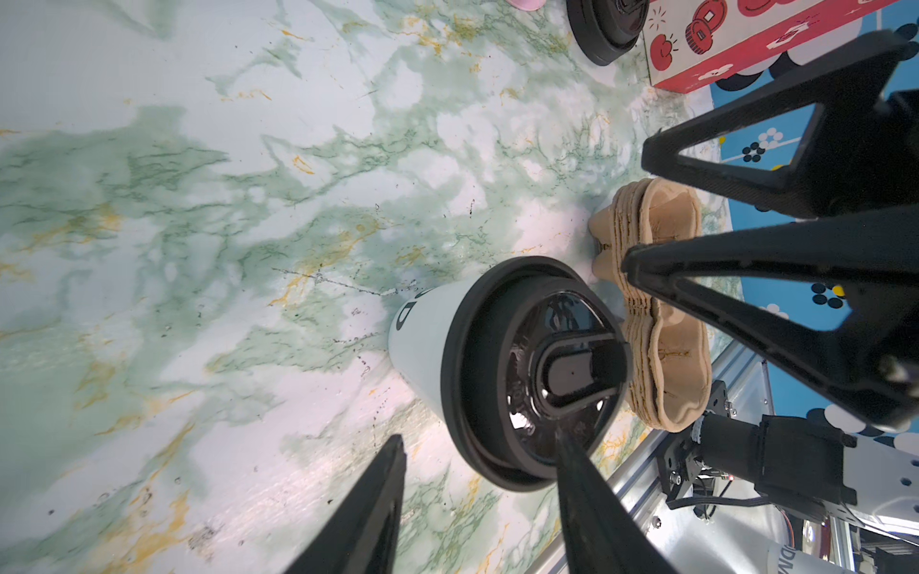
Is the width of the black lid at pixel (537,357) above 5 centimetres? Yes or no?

yes

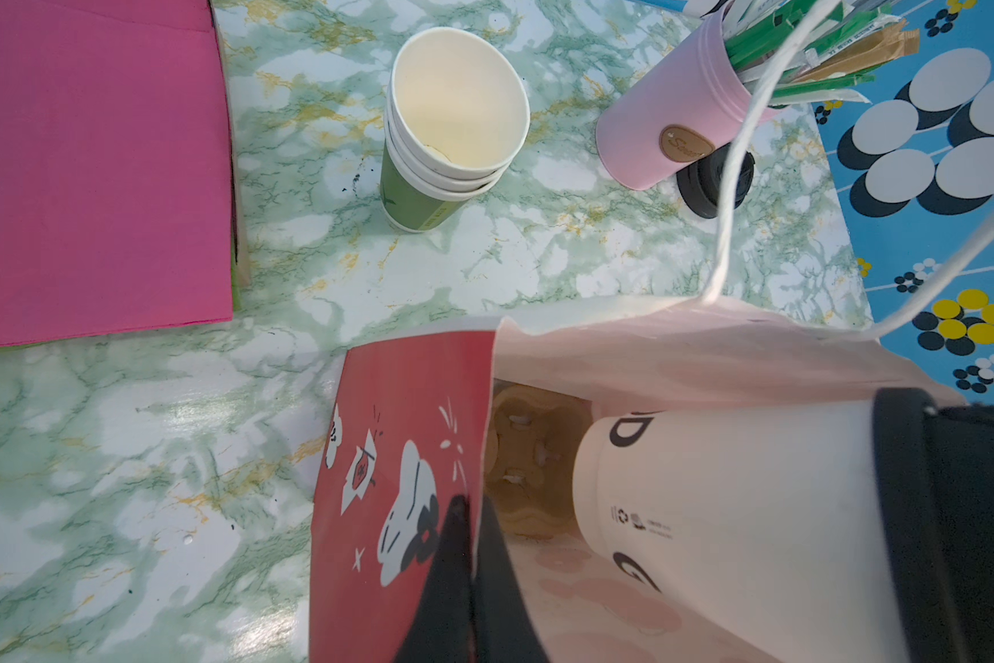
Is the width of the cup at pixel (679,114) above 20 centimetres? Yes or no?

no

